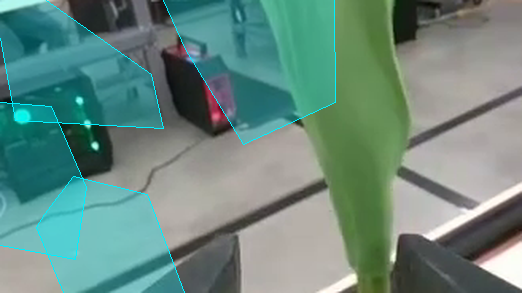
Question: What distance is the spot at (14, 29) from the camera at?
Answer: approx. 2.61 meters

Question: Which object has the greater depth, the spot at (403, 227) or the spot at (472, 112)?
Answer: the spot at (472, 112)

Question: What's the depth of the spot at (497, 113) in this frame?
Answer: approx. 2.48 meters

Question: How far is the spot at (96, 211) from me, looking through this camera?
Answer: approx. 2.25 meters

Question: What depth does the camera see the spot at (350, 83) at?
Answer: approx. 0.09 meters

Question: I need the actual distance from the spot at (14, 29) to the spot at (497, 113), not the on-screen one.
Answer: approx. 2.41 meters

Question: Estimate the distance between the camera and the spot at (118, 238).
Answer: approx. 2.03 meters

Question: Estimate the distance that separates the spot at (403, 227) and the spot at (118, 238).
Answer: approx. 1.09 meters

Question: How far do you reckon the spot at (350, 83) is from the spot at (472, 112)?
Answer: approx. 2.66 meters

